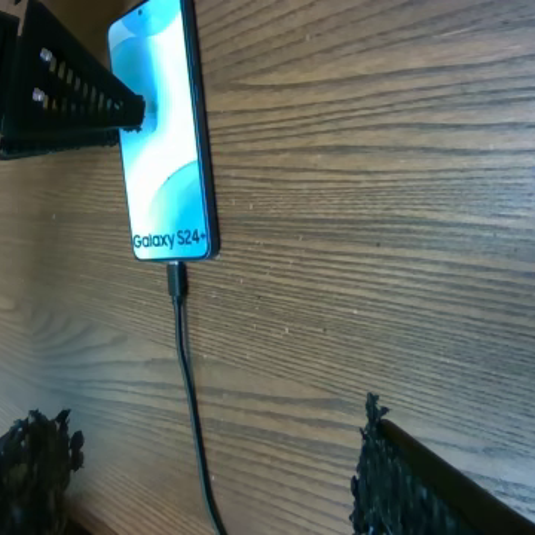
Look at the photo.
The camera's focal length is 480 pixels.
What left/right and up/down correction puts the phone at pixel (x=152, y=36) dead ahead of the jaws? Report lengths in mm. Return JSON. Use signs: + is right and up.
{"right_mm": -41, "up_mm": 77}
From the fingertips, how far forward (along the gripper axis) is the phone? Report lengths in mm. Return JSON.
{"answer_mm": 246}
